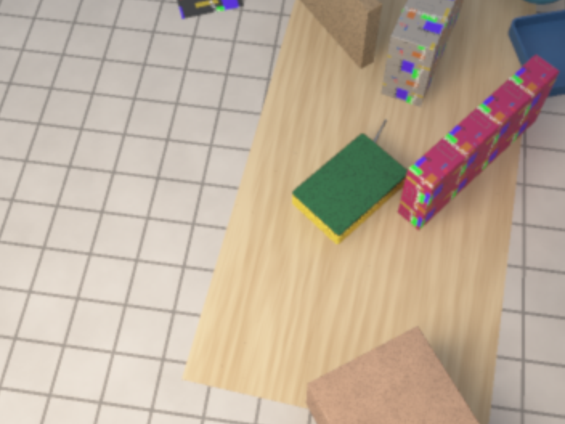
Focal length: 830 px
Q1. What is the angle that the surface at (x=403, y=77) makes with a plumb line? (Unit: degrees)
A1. ~0°

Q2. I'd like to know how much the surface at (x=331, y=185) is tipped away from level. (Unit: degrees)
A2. ~0°

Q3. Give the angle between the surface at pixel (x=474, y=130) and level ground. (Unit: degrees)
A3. ~0°

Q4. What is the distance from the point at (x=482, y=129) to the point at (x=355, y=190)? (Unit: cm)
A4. ~14 cm

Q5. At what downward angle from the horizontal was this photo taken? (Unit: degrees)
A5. ~63°

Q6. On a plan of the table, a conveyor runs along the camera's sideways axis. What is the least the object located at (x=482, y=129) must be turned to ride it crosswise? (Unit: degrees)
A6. ~47°

